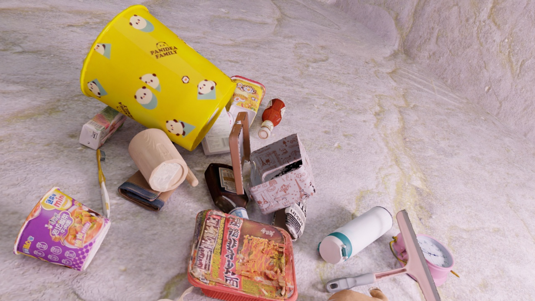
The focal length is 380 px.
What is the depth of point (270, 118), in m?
1.12
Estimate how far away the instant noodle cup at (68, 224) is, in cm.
58.0
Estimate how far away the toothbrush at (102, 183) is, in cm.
74.5
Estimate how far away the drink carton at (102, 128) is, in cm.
85.0
